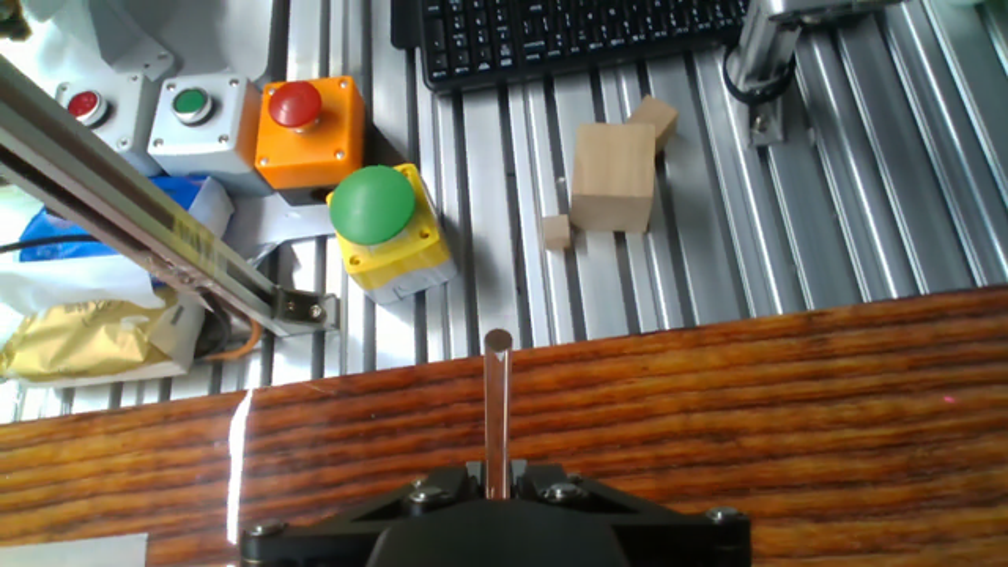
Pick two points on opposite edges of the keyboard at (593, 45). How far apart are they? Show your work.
Actual span ≈ 24.5 cm
Opposite edges: (421, 45), (715, 45)
Apparent span = 715 - 421 = 294 px
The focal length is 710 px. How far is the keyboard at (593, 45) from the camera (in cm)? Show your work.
Distance = focal length * actual span / apparent span = 710 * 24.5 / 294 = 59.2 cm
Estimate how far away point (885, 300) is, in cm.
49.6
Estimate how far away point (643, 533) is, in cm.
12.1
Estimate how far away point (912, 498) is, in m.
0.446
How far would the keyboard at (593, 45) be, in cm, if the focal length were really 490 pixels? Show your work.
Distance = focal length * actual span / apparent span = 490 * 24.5 / 294 = 40.8 cm
